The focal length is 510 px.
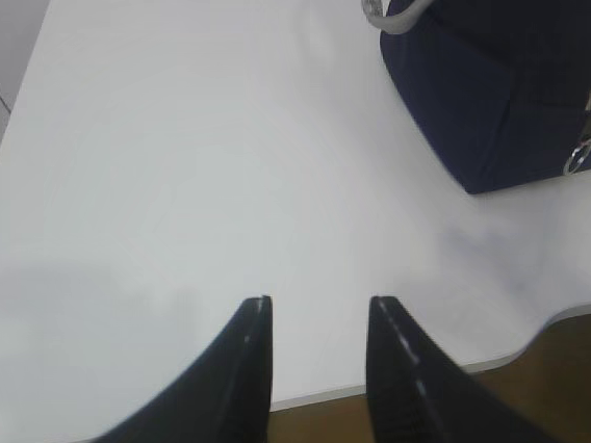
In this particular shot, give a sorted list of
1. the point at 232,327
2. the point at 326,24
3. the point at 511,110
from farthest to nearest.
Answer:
the point at 326,24
the point at 511,110
the point at 232,327

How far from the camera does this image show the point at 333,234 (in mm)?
400

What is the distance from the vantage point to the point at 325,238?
0.398m

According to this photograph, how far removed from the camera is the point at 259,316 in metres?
0.105

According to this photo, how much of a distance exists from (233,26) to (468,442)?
60.8 centimetres

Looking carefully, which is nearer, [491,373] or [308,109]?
[491,373]

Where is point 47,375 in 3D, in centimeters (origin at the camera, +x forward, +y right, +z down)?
(34.6, -16.1, 10.0)

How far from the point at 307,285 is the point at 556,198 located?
212mm

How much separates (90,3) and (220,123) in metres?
0.314

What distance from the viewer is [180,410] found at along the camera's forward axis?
0.075 metres

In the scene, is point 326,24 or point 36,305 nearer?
point 36,305

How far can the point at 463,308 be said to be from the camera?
35.3 cm

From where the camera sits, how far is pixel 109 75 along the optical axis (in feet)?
1.831

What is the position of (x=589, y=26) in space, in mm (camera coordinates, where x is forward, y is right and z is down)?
(286, 168, -111)

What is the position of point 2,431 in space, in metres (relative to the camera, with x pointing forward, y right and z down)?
(0.326, -0.179, 0.128)

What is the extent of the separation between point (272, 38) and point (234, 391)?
55.8cm

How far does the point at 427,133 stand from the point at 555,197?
0.371 feet

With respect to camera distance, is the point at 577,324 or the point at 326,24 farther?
the point at 326,24

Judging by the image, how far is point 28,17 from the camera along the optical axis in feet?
2.125

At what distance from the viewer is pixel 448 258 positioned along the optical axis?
1.239 ft

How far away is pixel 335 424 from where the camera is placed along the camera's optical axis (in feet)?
1.061

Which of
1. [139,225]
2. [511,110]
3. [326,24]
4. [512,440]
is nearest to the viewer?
[512,440]

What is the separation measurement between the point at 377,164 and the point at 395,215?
0.059 metres
